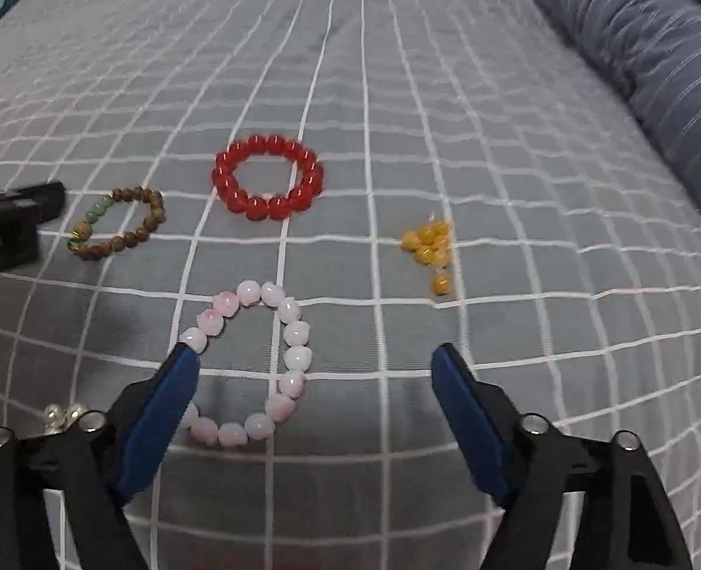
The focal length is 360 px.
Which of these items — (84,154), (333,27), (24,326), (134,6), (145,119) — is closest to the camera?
(24,326)

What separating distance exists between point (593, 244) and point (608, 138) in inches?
8.63

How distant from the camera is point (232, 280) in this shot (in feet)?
0.578

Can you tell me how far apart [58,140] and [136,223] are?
16.4cm

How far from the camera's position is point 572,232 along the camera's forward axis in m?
0.222

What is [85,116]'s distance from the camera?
0.801ft

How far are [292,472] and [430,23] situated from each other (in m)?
0.568

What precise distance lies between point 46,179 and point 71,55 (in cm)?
32.9

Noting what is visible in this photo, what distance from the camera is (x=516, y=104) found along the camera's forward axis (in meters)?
0.319

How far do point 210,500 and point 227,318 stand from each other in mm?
86

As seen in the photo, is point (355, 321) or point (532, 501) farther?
point (355, 321)

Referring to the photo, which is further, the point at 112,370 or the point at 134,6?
the point at 134,6

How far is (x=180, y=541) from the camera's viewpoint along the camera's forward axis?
112mm

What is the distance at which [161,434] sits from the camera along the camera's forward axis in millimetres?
78

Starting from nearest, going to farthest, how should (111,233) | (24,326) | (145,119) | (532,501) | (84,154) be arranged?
(532,501), (24,326), (111,233), (84,154), (145,119)

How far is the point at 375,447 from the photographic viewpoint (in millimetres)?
145

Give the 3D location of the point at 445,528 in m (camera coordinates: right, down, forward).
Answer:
(0.044, 0.108, 0.130)

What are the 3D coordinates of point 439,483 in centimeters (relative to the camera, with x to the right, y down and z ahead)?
(4.1, 8.8, 14.0)

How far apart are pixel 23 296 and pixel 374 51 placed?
40.8 cm

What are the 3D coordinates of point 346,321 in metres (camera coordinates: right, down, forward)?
(-0.002, 0.018, 0.172)

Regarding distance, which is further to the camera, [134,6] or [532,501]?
[134,6]

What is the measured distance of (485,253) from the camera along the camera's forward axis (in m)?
0.204

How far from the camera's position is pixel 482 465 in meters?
0.076
